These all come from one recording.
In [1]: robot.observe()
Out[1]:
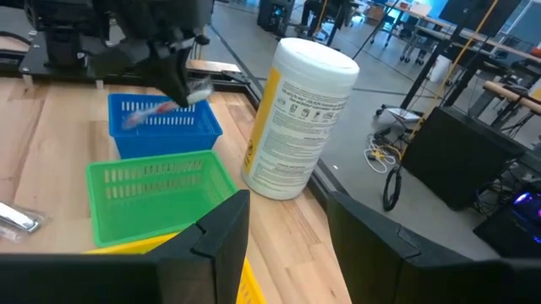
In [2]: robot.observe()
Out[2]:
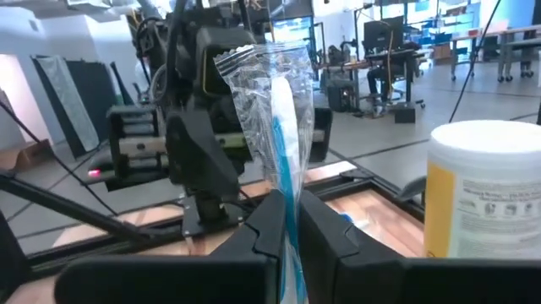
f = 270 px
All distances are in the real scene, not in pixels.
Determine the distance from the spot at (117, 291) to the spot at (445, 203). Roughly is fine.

About 332 millimetres

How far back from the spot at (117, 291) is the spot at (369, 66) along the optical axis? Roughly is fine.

About 4472 millimetres

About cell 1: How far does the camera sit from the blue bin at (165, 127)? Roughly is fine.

About 480 millimetres

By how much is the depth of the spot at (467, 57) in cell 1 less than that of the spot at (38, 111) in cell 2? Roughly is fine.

2106 millimetres

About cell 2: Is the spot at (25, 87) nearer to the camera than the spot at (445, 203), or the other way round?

The spot at (445, 203)

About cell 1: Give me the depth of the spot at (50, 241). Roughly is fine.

About 278 millimetres

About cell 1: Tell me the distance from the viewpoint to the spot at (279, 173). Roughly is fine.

About 386 millimetres

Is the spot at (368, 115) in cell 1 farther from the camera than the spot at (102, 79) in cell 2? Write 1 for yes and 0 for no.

0

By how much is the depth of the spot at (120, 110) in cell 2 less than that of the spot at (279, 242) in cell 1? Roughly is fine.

164 millimetres

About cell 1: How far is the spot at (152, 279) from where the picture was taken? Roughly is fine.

About 34 millimetres

